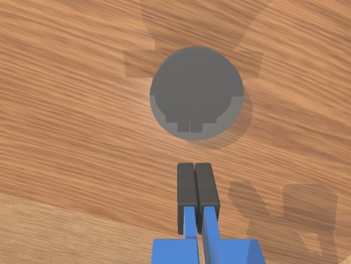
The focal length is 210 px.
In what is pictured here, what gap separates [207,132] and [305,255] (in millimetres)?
221

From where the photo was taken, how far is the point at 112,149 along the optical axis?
0.190 m

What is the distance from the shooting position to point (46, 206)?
154.9 centimetres

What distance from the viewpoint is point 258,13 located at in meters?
0.139

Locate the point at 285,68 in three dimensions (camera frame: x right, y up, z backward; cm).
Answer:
(8.0, 4.6, -15.4)

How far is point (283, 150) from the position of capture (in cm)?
18.6

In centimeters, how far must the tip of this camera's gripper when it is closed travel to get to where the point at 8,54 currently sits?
15.9

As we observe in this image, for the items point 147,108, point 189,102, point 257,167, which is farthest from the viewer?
point 257,167

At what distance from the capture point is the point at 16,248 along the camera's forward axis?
1784mm

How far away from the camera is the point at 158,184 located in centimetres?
20.8

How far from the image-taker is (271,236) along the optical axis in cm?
23.9

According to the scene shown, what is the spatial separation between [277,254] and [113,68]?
0.897 feet

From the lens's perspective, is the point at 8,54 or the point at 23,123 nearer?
the point at 8,54

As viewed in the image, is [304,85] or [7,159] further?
[7,159]

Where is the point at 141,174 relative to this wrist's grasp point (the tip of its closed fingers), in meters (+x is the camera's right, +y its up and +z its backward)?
(-0.043, -0.015, -0.086)

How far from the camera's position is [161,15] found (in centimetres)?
14.0

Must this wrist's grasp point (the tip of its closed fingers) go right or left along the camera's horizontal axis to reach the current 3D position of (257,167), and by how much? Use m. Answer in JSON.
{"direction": "right", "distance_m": 0.066}

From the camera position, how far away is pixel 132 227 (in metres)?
1.629

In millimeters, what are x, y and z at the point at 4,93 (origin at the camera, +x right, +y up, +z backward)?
(-136, 30, -168)

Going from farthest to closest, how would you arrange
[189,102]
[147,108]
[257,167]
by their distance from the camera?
1. [257,167]
2. [147,108]
3. [189,102]

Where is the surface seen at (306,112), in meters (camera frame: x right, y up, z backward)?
(0.105, 0.015, -0.169)

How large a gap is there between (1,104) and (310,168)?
10.74 inches

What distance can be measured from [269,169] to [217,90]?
0.333 ft

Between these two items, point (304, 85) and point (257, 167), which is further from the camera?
point (257, 167)

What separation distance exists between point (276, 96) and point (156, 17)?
0.348 ft

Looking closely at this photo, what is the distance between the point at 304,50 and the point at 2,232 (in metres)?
2.304
